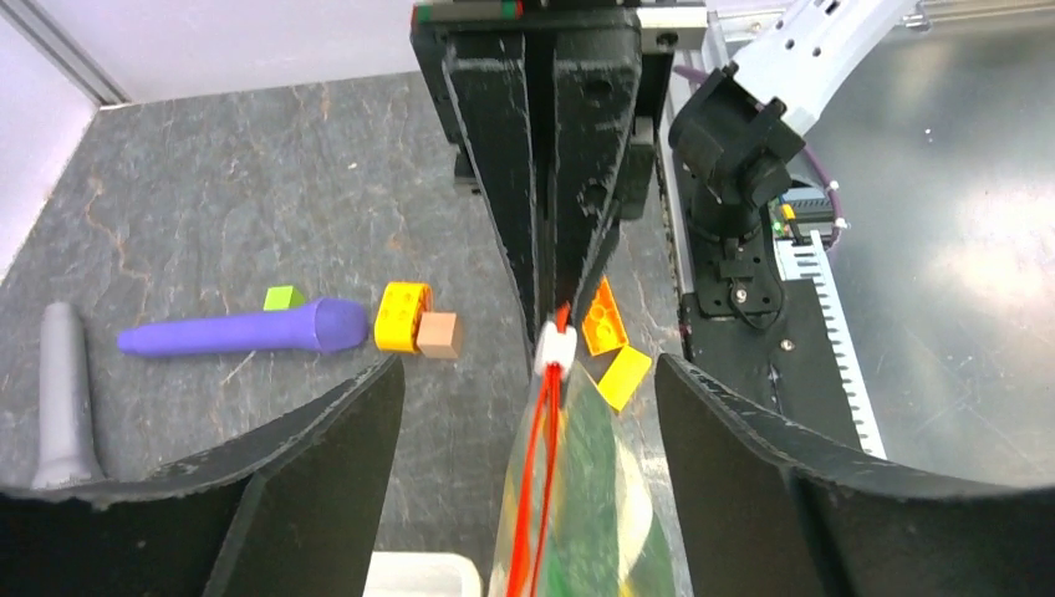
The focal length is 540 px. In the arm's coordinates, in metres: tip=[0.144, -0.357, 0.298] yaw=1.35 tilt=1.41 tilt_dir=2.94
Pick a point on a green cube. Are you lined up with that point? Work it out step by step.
Green cube: pixel (284, 299)
Going straight down, the gripper lands at: (540, 396)
Error right in the image ≈ -0.266 m
Error up in the image ≈ 0.189 m
Image right, in the arm's axes = (cos(yaw), sin(yaw)) = (cos(1.35), sin(1.35)) = (0.219, 0.976)
Image up, in the arm's axes = (-sin(yaw), cos(yaw)) = (-0.976, 0.219)
Move = error right · image right + error up · image up = -0.266 · (0.219, 0.976) + 0.189 · (-0.976, 0.219) = (-0.243, -0.218) m
New position = tip + move = (0.144, -0.357) + (-0.243, -0.218) = (-0.099, -0.575) m
Length of the move = √((-0.243)² + (-0.218)²) = 0.326 m
Lined up (within 0.02 m)? 0.326 ≥ 0.02, so no
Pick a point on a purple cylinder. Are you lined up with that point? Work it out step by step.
Purple cylinder: pixel (320, 326)
Going straight down, the gripper lands at: (540, 396)
Error right in the image ≈ -0.214 m
Error up in the image ≈ 0.148 m
Image right, in the arm's axes = (cos(yaw), sin(yaw)) = (cos(1.35), sin(1.35)) = (0.219, 0.976)
Image up, in the arm's axes = (-sin(yaw), cos(yaw)) = (-0.976, 0.219)
Move = error right · image right + error up · image up = -0.214 · (0.219, 0.976) + 0.148 · (-0.976, 0.219) = (-0.191, -0.176) m
New position = tip + move = (0.144, -0.357) + (-0.191, -0.176) = (-0.047, -0.533) m
Length of the move = √((-0.191)² + (-0.176)²) = 0.260 m
Lined up (within 0.02 m)? 0.260 ≥ 0.02, so no
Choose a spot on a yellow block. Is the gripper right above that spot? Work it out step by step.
Yellow block: pixel (408, 295)
Going straight down, the gripper lands at: (540, 396)
Error right in the image ≈ -0.142 m
Error up in the image ≈ 0.176 m
Image right, in the arm's axes = (cos(yaw), sin(yaw)) = (cos(1.35), sin(1.35)) = (0.219, 0.976)
Image up, in the arm's axes = (-sin(yaw), cos(yaw)) = (-0.976, 0.219)
Move = error right · image right + error up · image up = -0.142 · (0.219, 0.976) + 0.176 · (-0.976, 0.219) = (-0.203, -0.100) m
New position = tip + move = (0.144, -0.357) + (-0.203, -0.100) = (-0.059, -0.457) m
Length of the move = √((-0.203)² + (-0.100)²) = 0.226 m
Lined up (within 0.02 m)? 0.226 ≥ 0.02, so no
